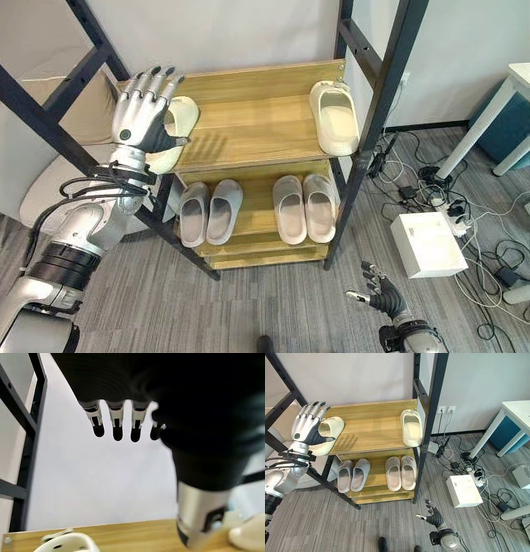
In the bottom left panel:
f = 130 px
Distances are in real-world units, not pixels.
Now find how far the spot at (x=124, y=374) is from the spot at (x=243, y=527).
I get 400 millimetres.

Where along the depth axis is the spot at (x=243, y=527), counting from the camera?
Roughly 293 millimetres from the viewpoint.

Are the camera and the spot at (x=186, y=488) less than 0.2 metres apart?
Yep

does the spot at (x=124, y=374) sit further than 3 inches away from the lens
Nope

